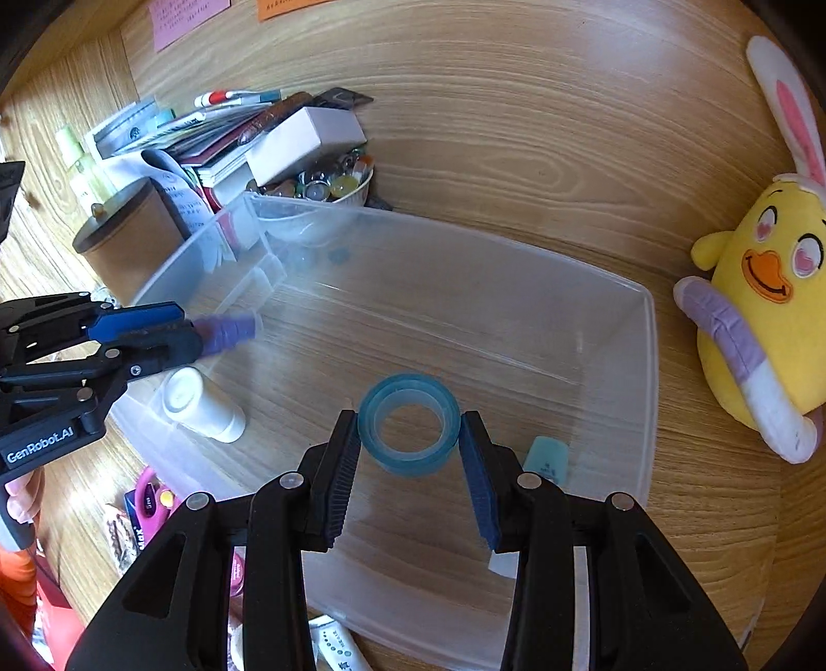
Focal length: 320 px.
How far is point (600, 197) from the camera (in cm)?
20.2
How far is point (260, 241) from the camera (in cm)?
22.0
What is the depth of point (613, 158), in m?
0.172
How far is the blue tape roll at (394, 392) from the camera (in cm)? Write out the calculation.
Real size ≈ 3.9 cm
Edge pixels: (409, 373), (409, 476)
Size in the image = 476 - 373 = 103 px
Distance = focal length * real size / size in the image = 320 * 3.9 / 103 = 12.1 cm
